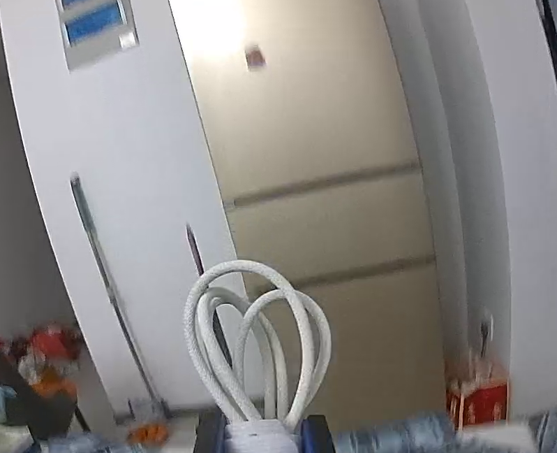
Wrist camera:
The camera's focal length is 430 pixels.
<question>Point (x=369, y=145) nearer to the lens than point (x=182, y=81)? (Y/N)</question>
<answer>Y</answer>
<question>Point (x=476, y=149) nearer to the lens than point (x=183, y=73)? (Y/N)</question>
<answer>Y</answer>
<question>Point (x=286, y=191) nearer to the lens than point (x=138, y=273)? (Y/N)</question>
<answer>Y</answer>
